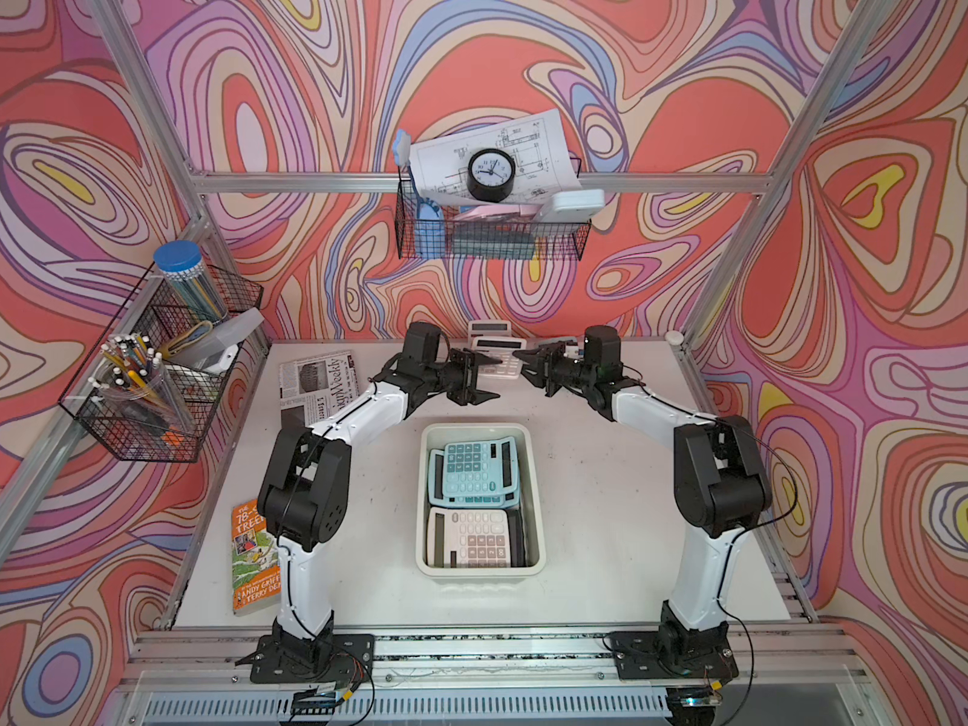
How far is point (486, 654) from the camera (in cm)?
76.5
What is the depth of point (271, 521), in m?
0.538
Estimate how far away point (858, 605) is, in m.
0.741
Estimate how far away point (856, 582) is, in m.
0.736
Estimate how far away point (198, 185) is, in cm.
89.4
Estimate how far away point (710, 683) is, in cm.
72.3
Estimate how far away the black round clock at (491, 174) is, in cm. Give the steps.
Actual size ≈ 8.6 cm
Edges: (467, 174), (515, 174)
Size in pixels = 515 - 467 = 48 px
Focal length ≈ 440 px
Distance from the camera = focal length × actual size / size in pixels = 440 × 8.6 / 48 = 78.8 cm
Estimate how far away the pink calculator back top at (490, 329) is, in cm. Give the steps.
Actual size ≈ 12.2 cm
Edges: (467, 329), (512, 329)
Size in pixels = 512 - 467 = 45 px
Distance from the camera = focal length × actual size / size in pixels = 440 × 12.2 / 45 = 119.3 cm
